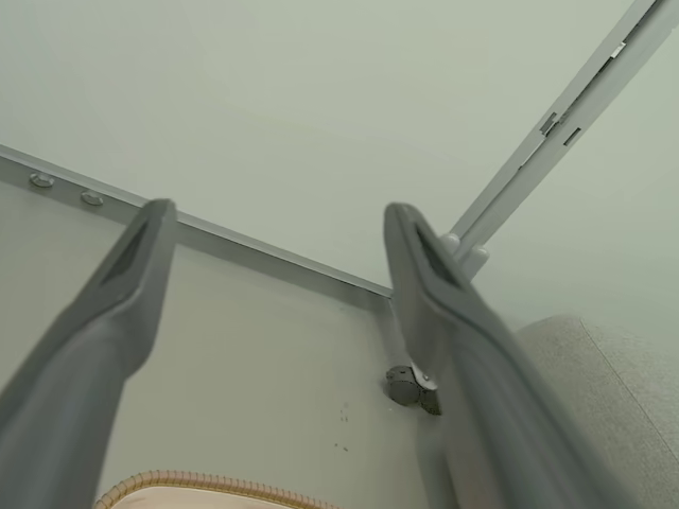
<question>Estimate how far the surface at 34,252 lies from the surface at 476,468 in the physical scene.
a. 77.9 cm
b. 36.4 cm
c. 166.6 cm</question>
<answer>a. 77.9 cm</answer>
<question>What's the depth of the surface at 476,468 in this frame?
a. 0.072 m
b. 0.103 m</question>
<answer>a. 0.072 m</answer>
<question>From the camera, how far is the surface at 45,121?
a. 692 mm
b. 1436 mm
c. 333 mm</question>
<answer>a. 692 mm</answer>
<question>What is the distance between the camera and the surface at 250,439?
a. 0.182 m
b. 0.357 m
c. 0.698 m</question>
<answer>c. 0.698 m</answer>
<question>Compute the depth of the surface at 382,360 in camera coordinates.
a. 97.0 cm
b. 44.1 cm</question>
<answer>a. 97.0 cm</answer>
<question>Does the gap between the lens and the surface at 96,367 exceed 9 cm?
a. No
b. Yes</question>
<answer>a. No</answer>
